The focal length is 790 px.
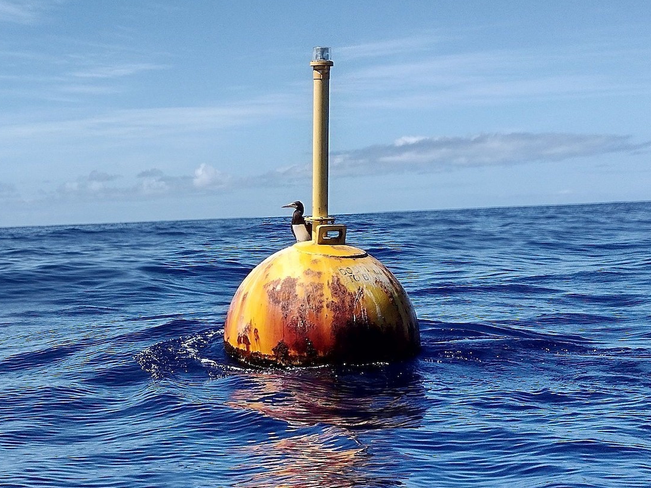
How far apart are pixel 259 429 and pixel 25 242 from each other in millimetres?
24456

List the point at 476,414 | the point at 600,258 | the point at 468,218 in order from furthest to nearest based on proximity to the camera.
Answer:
the point at 468,218 > the point at 600,258 > the point at 476,414

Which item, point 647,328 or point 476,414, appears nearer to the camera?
point 476,414

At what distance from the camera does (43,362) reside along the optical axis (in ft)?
29.3

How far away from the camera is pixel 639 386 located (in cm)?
745

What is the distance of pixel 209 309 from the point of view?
40.9 feet

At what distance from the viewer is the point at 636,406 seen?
6804mm

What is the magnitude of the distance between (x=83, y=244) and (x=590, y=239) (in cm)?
1723

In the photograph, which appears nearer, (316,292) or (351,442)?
(351,442)

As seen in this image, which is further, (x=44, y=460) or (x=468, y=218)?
(x=468, y=218)

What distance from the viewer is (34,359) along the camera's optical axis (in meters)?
9.09

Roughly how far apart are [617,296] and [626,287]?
1.33 m

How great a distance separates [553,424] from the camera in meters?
6.34

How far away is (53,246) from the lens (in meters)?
25.9

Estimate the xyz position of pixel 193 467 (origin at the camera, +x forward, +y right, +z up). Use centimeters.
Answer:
(547, -92, -156)

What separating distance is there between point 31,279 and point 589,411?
12.7 metres

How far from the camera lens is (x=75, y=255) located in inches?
852

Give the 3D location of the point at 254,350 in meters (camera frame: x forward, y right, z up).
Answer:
(7.96, -0.72, -1.08)

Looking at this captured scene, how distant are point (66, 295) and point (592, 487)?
36.9ft

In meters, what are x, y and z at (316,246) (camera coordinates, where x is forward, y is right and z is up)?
(8.09, -0.09, -0.02)

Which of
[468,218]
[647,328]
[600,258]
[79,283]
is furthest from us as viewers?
[468,218]

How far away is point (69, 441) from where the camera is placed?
6138 millimetres

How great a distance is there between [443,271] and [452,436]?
11.3 metres
